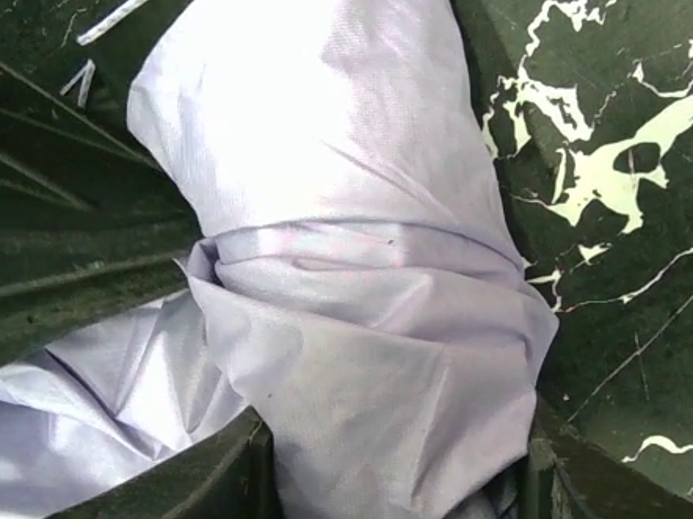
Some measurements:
How far away from the fingertips is the fabric seen at (359, 323)?
A. 34 mm B. 64 mm C. 222 mm D. 119 mm
A
